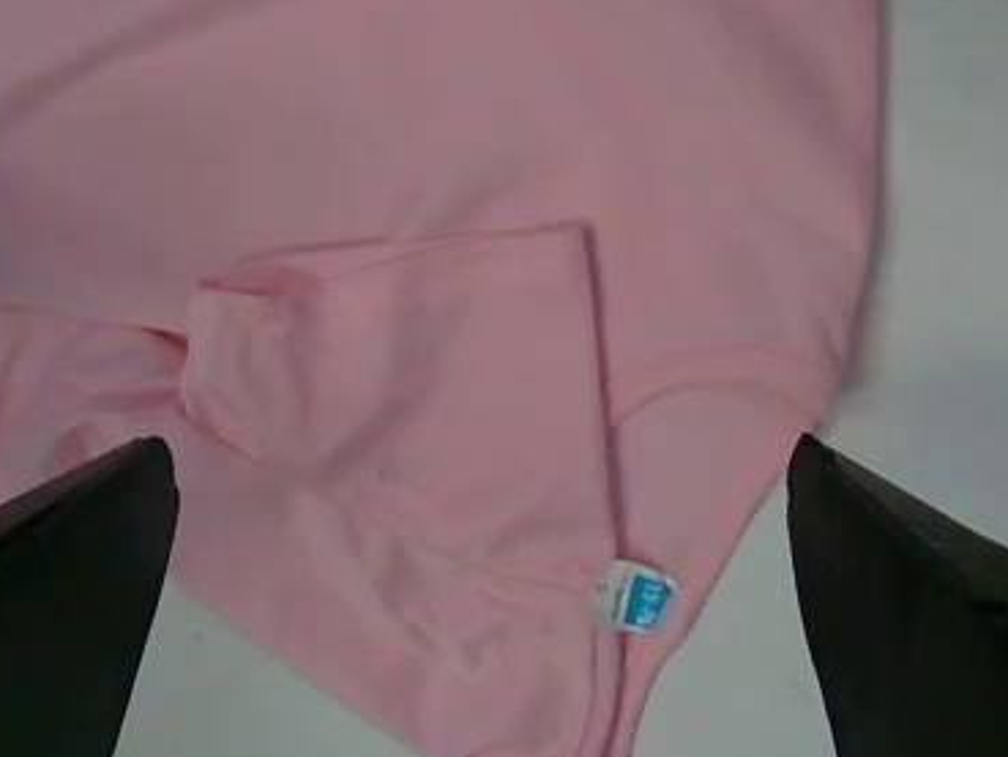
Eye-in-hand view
Locate the pink t-shirt @ column 372, row 132 first; is the label @ column 635, row 597 on its left or right side in the image? right
Is the pink t-shirt @ column 372, row 132 down or up from the label @ column 635, row 597 as it appears in the image? up
Compared with 0.05 m, is the label @ column 635, row 597 wider? Reply YES or NO. NO.
